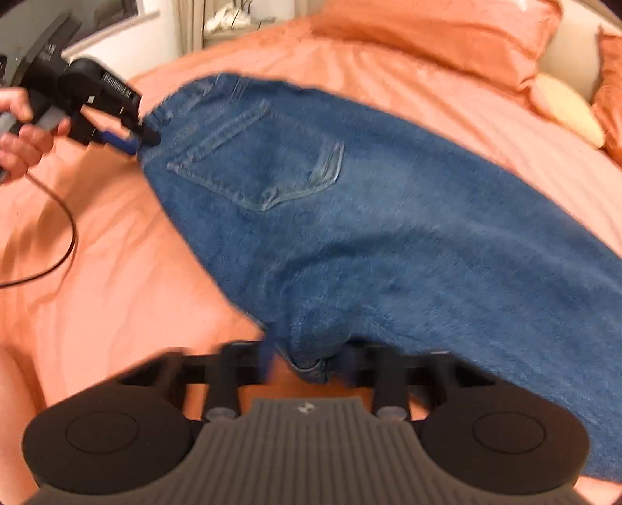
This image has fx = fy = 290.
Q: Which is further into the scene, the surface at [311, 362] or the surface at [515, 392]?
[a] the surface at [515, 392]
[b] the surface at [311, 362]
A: [b] the surface at [311, 362]
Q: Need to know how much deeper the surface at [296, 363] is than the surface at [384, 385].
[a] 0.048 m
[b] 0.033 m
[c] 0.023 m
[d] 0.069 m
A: [d] 0.069 m
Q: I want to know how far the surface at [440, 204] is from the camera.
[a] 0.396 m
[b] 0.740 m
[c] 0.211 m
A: [c] 0.211 m
